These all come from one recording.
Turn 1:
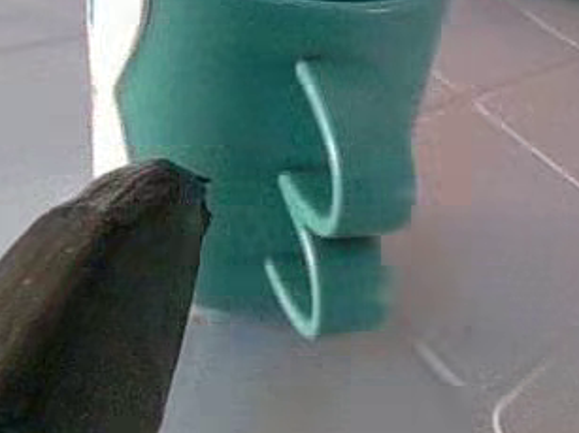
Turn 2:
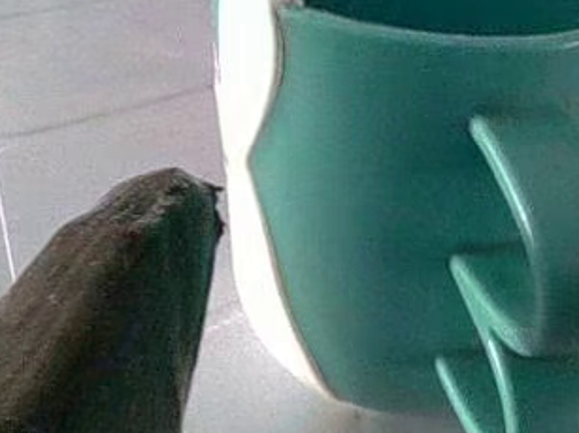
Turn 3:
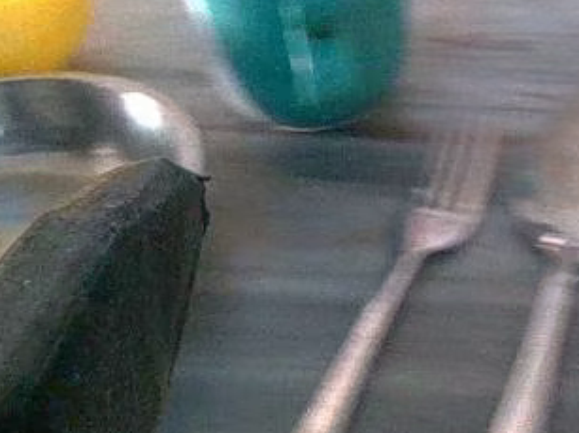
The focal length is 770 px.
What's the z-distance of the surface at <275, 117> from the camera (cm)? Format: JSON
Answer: {"value_cm": 26.2}
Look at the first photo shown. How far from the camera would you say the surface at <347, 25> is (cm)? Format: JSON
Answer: {"value_cm": 13.3}
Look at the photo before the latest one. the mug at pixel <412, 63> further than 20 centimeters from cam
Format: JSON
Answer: {"value": false}
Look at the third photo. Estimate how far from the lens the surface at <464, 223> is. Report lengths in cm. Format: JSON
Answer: {"value_cm": 21.3}
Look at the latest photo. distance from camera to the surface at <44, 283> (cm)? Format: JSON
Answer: {"value_cm": 7.2}
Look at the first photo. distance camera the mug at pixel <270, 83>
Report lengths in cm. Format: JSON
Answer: {"value_cm": 13.9}
